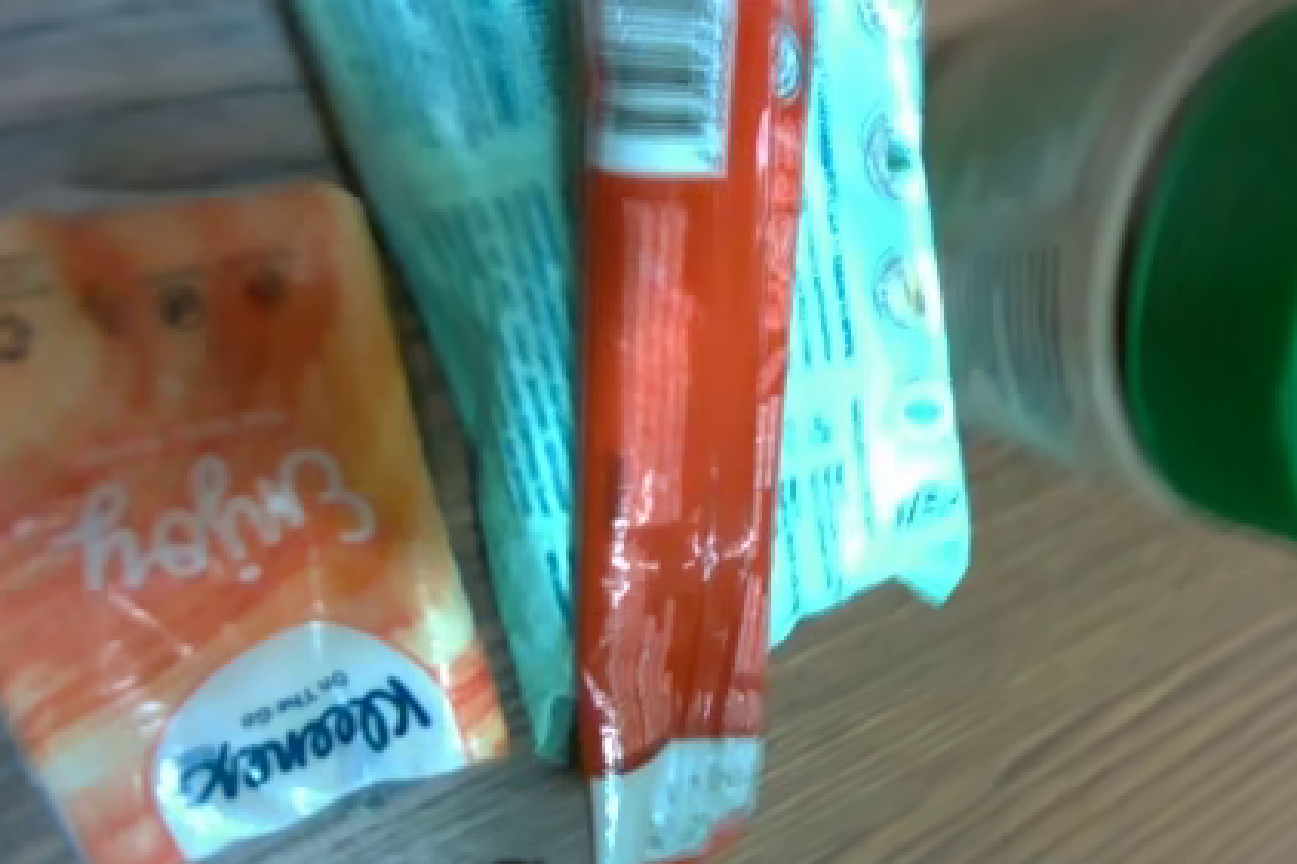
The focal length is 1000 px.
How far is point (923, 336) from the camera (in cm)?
14.6
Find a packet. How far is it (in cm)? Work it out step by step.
Location: (109, 385)
Opposite edges: (63, 218), (238, 839)
Span in pixels = √((238 - 63)² + (839 - 218)²) = 645 px
Real span ≈ 7.2 cm
Depth = focal length · real span / span in pixels = 1000 · 7.2 / 645 = 11.2 cm
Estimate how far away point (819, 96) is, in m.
0.124
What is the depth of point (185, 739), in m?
0.115
